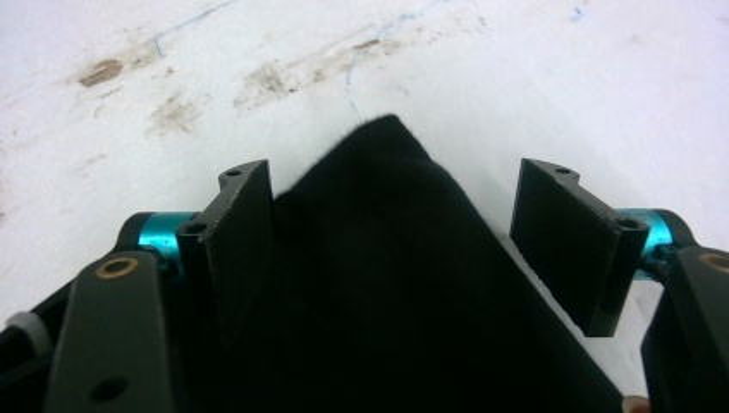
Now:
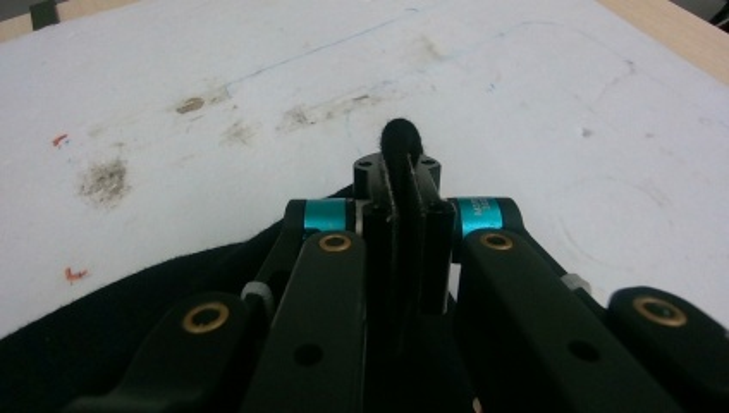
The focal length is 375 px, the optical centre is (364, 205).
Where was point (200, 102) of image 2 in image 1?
[116, 66]
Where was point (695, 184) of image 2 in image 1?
out of view
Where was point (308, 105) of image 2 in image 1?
[284, 62]
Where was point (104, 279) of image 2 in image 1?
out of view
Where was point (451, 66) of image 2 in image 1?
out of view
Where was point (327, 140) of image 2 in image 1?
[317, 117]
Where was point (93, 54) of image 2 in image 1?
out of view
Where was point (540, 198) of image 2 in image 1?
[695, 205]
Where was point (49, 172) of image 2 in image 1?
out of view
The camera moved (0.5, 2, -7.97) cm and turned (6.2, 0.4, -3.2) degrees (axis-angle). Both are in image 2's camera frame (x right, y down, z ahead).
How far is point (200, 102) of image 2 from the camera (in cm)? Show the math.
Match in image 1: (116, 66)
Lens distortion: small
Corrected for the turn = (116, 66) rotated by (-6.2, -0.4, 3.2) degrees = (128, 97)
Shift in x = 128 - 200 = -72 px
Pixels from centre = 128 - 364 = -236 px
Depth = (focal length * move right - pixels from centre * move ahead) / shift = (375 * 0.5 - (-236) * (-7.97)) / (-72) = (187.5 - 1880.92) / (-72) = -1693.42 / (-72) = 23.5 cm
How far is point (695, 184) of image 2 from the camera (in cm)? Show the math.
Match in image 1: out of view, so can't triangulate
Estimated depth ~ 18.3 cm
